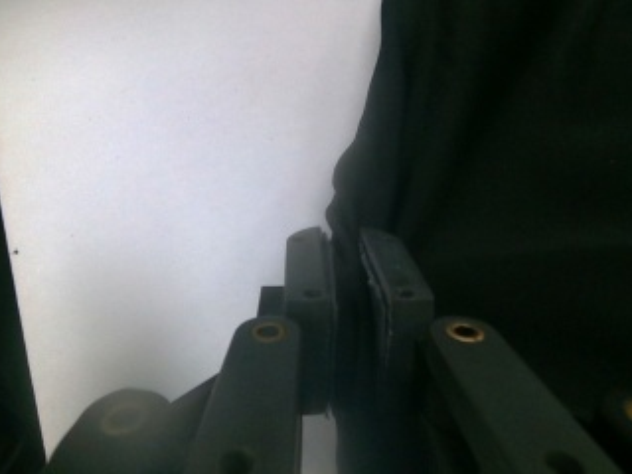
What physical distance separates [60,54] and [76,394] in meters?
0.142

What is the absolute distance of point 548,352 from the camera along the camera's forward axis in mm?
106

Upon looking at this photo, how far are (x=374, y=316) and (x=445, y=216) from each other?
0.163 ft

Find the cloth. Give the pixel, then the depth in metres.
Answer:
(555, 149), 0.133 metres

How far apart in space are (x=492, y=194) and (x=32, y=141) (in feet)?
0.544

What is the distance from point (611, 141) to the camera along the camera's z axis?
13.2 centimetres

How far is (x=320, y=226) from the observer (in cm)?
11.8

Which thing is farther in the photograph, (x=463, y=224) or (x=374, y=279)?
(x=463, y=224)

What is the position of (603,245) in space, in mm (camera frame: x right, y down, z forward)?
(76, 2, 116)

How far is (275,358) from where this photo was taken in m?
0.066

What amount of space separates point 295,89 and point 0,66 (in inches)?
5.21

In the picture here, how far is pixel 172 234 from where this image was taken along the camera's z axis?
0.137 m

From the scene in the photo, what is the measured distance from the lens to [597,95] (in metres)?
0.141

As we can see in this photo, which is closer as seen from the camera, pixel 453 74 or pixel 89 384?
pixel 89 384

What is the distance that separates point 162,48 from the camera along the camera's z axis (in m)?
0.173

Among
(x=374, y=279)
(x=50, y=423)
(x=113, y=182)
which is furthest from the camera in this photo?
(x=113, y=182)

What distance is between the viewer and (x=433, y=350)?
0.070 metres

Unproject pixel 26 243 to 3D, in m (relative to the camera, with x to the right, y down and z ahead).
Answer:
(-0.099, 0.002, 0.141)
